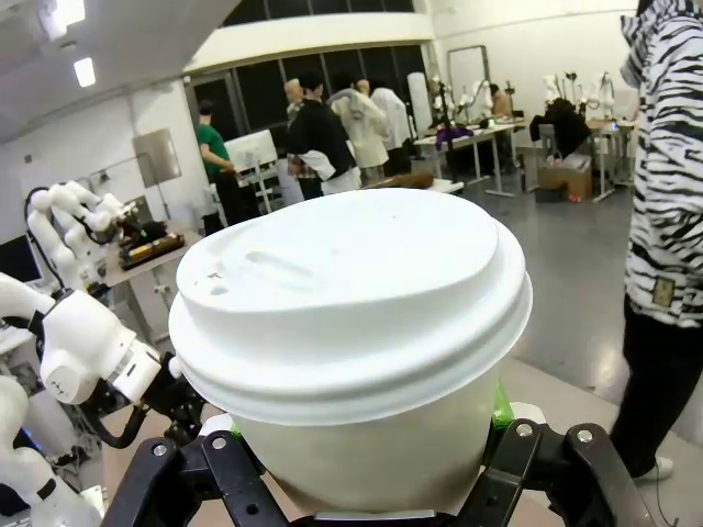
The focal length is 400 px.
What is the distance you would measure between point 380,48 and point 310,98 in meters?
4.592

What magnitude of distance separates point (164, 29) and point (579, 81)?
504.9 centimetres

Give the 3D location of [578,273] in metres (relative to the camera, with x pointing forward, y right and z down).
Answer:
(2.660, 1.685, 0.011)

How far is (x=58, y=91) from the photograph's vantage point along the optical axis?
3.584 meters

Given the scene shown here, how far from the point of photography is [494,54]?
5.484 m

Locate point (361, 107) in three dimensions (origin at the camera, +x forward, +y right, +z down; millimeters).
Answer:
(3236, 86, -1416)

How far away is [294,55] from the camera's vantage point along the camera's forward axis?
6067 mm

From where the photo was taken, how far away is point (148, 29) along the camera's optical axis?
2.919 metres

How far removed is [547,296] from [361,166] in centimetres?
190.5

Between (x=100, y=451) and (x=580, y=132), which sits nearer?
(x=100, y=451)

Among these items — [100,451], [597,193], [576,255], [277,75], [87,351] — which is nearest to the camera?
[87,351]

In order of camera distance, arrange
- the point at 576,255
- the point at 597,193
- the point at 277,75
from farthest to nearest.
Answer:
1. the point at 277,75
2. the point at 597,193
3. the point at 576,255

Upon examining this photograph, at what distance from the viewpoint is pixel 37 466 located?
1.846 feet

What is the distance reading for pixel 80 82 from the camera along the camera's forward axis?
349.0cm

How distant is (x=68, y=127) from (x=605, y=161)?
24.445ft

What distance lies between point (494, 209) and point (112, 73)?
4944mm

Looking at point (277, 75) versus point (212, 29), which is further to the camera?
point (277, 75)

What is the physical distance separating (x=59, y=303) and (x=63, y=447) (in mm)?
2201

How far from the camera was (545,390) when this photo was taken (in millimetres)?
1718

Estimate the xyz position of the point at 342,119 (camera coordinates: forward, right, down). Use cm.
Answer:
(333.6, -8.5, -134.1)

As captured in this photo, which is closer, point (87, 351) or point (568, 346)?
point (87, 351)

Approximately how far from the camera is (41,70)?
103.51 inches

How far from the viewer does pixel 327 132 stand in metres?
2.941
